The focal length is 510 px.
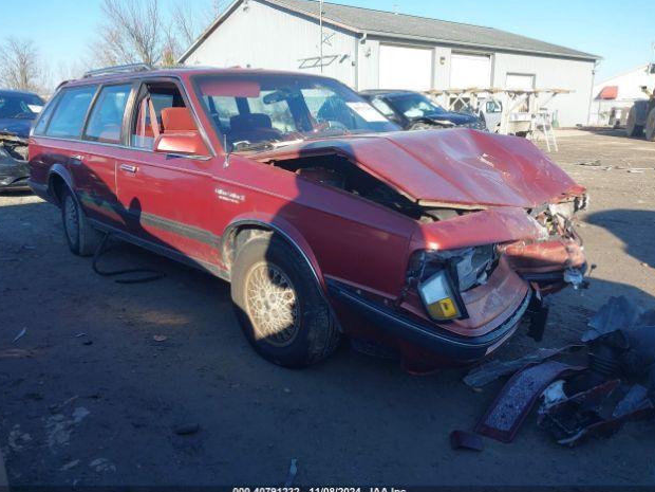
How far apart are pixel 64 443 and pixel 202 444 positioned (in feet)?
2.18

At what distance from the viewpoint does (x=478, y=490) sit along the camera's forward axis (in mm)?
2273

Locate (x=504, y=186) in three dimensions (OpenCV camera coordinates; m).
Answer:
(1.09, -0.37, 3.19)

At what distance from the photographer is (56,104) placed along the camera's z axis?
5621mm

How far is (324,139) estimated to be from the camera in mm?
3716

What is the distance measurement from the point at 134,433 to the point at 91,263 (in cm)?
313

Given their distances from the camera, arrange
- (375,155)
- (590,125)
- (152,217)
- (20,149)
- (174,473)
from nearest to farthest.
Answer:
(174,473) → (375,155) → (152,217) → (20,149) → (590,125)

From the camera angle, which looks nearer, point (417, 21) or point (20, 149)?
point (20, 149)

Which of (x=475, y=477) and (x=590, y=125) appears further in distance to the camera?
(x=590, y=125)

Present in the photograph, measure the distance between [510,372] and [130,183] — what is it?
3.17 m

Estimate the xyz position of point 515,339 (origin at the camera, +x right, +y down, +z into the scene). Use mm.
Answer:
(1306, 647, 3595)

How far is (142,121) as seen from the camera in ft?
13.9

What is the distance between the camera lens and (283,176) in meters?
2.96

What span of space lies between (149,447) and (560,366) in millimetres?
2243

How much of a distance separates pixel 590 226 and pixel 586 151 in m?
11.7

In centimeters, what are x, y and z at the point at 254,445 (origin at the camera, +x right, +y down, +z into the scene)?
(-36, 98, 253)

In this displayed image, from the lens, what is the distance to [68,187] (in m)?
5.37

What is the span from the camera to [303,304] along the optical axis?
288 cm

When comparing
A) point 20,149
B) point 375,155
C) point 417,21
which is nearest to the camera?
point 375,155

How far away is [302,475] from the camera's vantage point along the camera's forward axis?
2.34 metres

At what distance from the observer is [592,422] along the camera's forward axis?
2.56 metres

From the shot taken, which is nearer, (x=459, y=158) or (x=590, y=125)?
(x=459, y=158)

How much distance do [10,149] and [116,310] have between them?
6.01m
